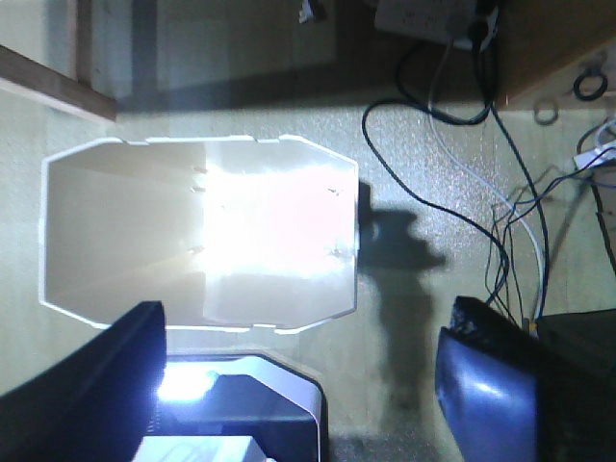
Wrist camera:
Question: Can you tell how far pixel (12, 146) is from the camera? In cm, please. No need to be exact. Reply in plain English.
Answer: Pixel (12, 146) appears at a camera distance of 97 centimetres.

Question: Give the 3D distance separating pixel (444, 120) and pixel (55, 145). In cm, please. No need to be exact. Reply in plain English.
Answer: The actual distance between pixel (444, 120) and pixel (55, 145) is close to 76 centimetres.

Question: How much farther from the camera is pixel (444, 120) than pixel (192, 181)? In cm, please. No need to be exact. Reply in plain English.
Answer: With pixel (192, 181) set to zero depth, pixel (444, 120) sits at 20 centimetres.

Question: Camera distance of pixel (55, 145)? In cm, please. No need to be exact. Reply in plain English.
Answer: Looking through the camera, pixel (55, 145) is about 96 centimetres away.

